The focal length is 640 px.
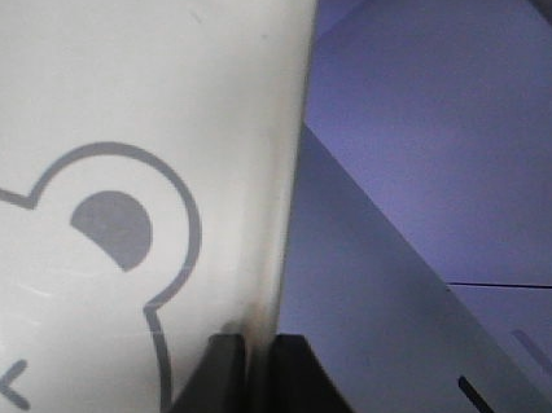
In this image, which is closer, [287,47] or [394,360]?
[287,47]

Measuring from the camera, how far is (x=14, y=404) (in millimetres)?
134

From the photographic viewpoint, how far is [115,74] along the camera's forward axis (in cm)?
13.4

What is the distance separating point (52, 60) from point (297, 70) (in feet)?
0.17

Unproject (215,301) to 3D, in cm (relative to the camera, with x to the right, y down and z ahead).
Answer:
(-1.3, 2.0, 13.6)

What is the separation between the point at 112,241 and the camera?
0.14m

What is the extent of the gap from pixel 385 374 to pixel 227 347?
3.012ft

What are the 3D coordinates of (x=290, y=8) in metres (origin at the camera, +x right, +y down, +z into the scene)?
(0.003, -0.037, 0.119)

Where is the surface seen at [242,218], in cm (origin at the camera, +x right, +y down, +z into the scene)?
(-0.7, 0.2, 13.7)

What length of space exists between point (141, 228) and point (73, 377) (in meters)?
0.04

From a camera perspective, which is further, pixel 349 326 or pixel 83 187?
pixel 349 326

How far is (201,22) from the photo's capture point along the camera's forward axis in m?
0.12

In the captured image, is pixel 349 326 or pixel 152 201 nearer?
pixel 152 201

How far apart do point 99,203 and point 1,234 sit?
0.071 feet

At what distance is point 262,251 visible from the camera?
136mm

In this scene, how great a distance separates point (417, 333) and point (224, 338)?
36.40 inches

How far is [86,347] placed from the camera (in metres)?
0.14

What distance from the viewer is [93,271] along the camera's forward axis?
0.14 meters

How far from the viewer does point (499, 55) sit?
1.743 ft

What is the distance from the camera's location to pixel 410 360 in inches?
38.92

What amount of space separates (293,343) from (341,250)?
86.8 centimetres
